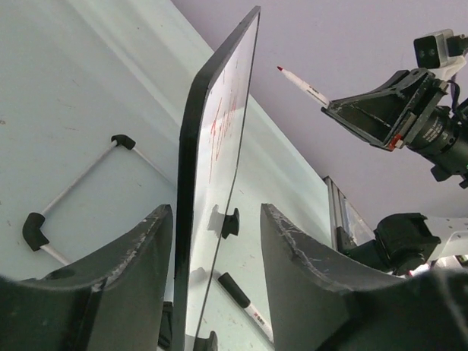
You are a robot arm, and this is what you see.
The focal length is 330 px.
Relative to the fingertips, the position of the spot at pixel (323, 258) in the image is lower.
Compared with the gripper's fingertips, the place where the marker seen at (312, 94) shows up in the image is higher.
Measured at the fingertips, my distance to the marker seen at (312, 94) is 295 mm.
